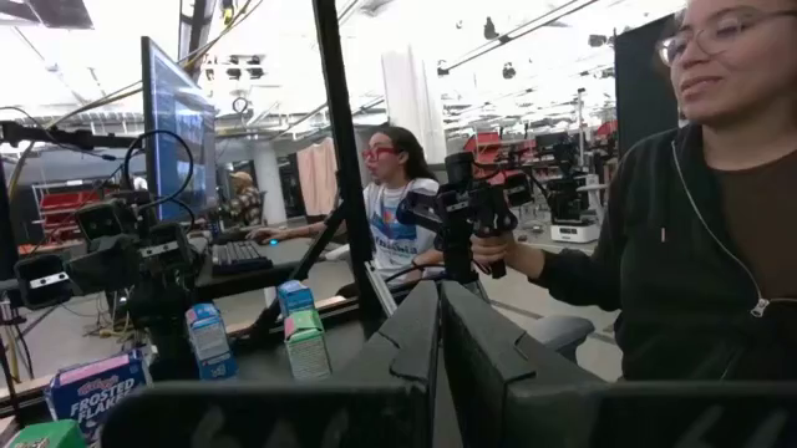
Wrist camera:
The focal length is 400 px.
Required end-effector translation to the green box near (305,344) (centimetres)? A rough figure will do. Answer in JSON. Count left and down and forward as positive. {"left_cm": 11, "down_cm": 20, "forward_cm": 26}
